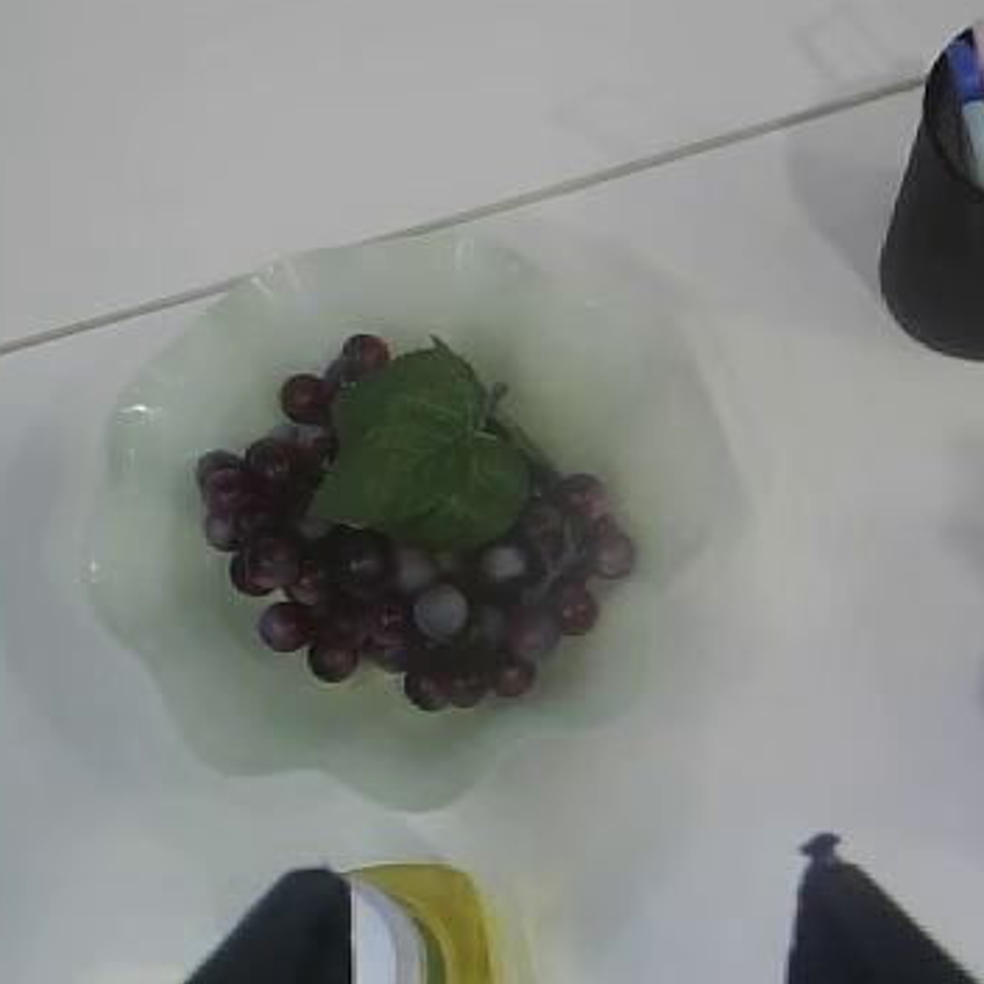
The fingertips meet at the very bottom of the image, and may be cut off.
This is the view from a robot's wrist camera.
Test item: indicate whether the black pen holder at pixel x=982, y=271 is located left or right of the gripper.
Right!

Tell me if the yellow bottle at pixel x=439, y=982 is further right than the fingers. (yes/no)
No

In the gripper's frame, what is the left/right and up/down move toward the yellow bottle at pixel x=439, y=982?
Move 2.7 centimeters to the left and 12.6 centimeters down.

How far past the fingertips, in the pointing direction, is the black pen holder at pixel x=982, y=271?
40.6 centimeters.

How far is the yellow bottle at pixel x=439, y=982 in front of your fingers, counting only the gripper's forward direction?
I'd say 16.8 centimeters.

